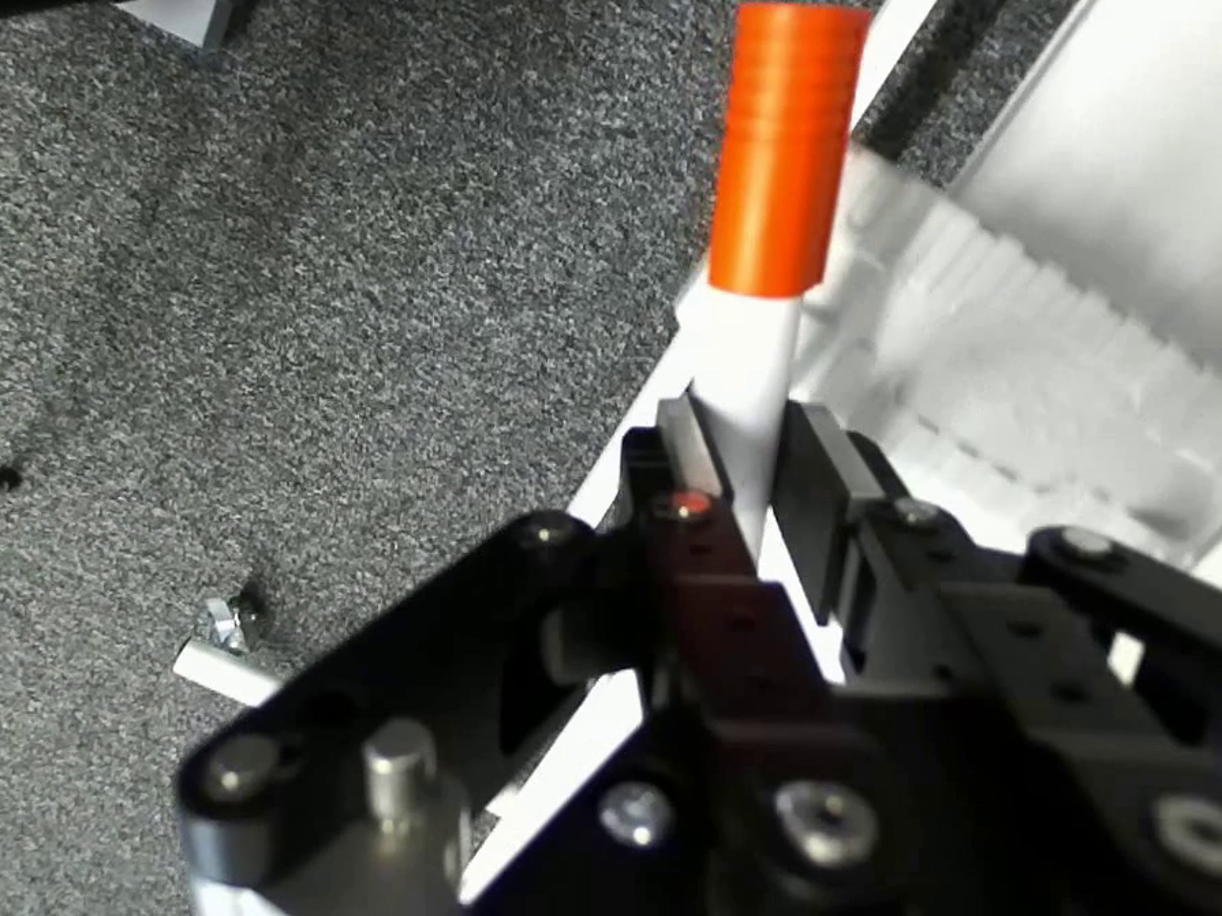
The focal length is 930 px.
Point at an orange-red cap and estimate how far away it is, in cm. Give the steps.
Location: (802, 40)
Opposite edges: (768, 296), (805, 5)
Span in pixels = √((805 − 768)² + (296 − 5)²) = 293 px
Real span ≈ 4.5 cm
Distance = focal length × real span / span in pixels = 930 × 4.5 / 293 = 14.3 cm
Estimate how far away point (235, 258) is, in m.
0.961
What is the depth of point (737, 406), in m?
0.167
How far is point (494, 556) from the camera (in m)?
0.123
